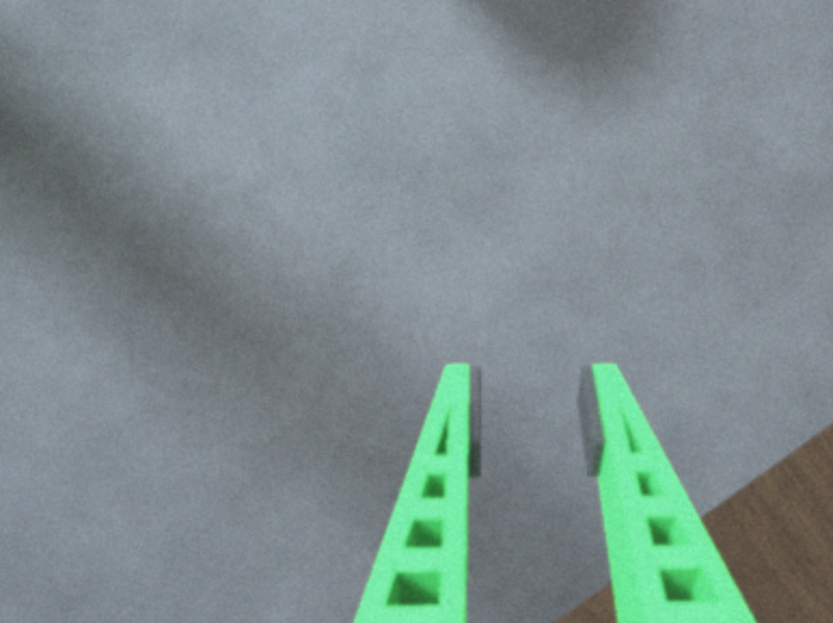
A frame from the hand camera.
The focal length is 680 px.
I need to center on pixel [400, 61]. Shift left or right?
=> Left.
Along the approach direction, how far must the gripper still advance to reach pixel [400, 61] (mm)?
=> 233 millimeters.
